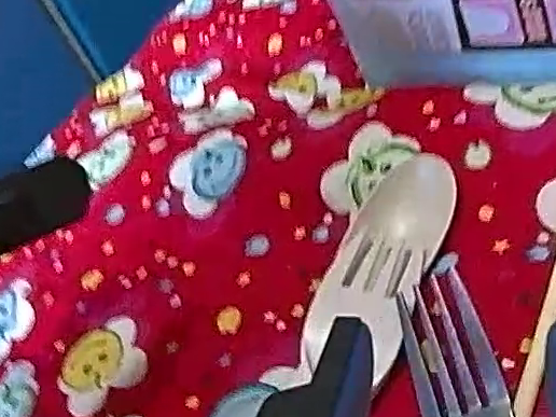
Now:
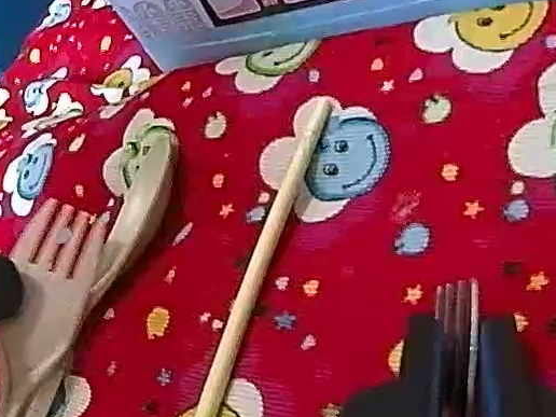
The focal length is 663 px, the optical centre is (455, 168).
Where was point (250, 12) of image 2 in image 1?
[510, 43]
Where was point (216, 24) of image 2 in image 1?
[464, 48]
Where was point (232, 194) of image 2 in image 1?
[506, 229]
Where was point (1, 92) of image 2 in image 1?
[134, 75]
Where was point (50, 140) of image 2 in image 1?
[234, 139]
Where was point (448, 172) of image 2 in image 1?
out of view
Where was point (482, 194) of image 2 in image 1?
out of view
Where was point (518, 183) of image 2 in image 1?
out of view
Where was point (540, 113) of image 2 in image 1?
out of view
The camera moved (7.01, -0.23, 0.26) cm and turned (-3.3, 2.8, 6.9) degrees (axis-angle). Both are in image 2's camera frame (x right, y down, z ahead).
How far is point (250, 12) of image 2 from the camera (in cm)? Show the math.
Same point in image 1: (510, 43)
Lens distortion: too large to triangulate
Depth by eye ≈ 21.0 cm
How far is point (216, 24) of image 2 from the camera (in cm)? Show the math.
Same point in image 1: (464, 48)
Lens distortion: too large to triangulate
Depth by eye ≈ 21.7 cm
